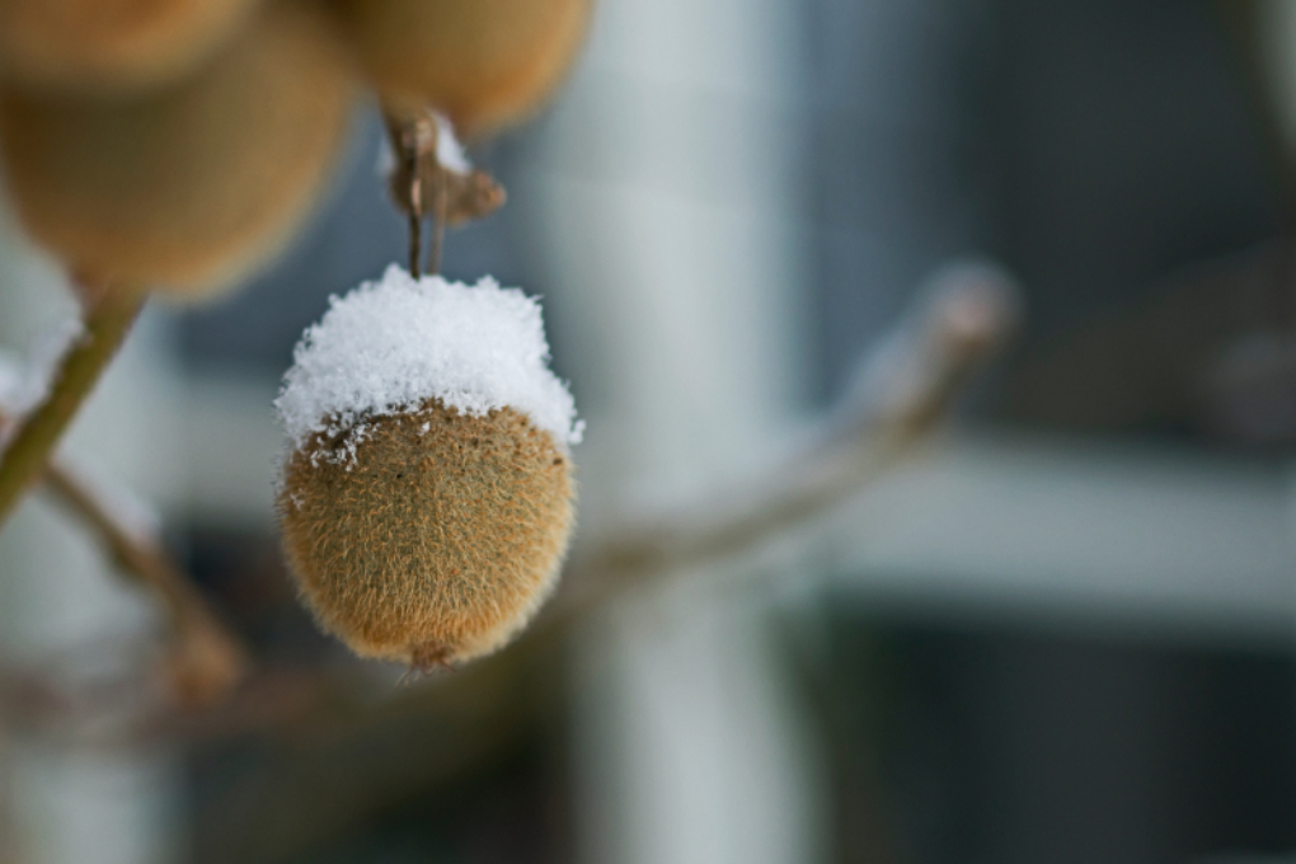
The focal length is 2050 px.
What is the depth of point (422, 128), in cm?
26.9
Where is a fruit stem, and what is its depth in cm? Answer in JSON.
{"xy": [438, 221], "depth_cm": 27.5}
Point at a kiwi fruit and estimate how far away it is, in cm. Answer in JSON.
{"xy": [427, 531], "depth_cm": 25.8}
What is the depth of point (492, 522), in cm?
26.2
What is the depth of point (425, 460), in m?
0.261
